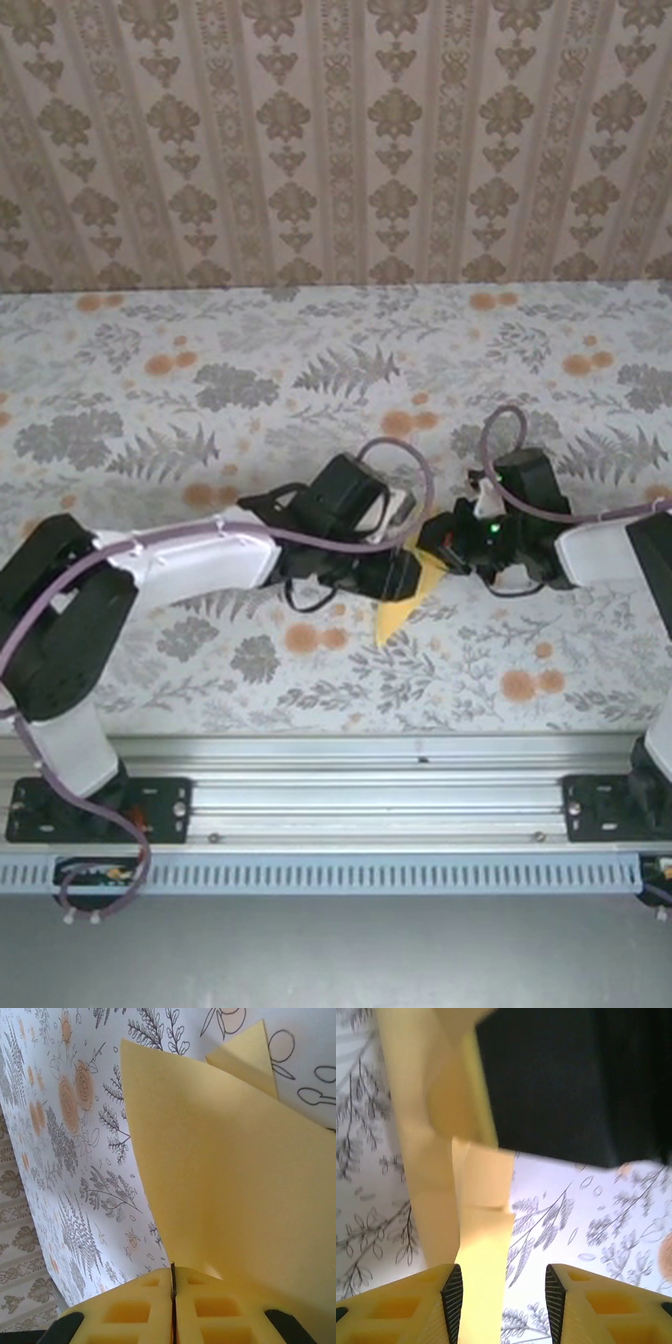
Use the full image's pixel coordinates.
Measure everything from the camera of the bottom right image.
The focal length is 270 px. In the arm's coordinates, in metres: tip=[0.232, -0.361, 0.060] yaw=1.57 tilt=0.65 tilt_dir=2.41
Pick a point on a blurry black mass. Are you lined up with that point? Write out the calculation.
Blurry black mass: pixel (587, 1078)
Spot straight below the gripper: (462, 1248)
Offset right in the picture ~ 0.008 m
Offset up in the picture ~ 0.058 m
Picture right, in the arm's axes = (cos(yaw), sin(yaw)) = (cos(1.57), sin(1.57)) = (0.001, 1.000)
Picture up, in the arm's axes = (-sin(yaw), cos(yaw)) = (-1.000, 0.001)
Move = offset right * picture right + offset up * picture up = 0.008 * (0.001, 1.000) + 0.058 * (-1.000, 0.001) = (-0.058, 0.008) m
New position = tip + move = (0.232, -0.361) + (-0.058, 0.008) = (0.174, -0.353) m
Length of the move = sqrt((-0.058)**2 + 0.008**2) = 0.059 m
Lined up (within 0.02 m)? 0.059 >= 0.02, so no
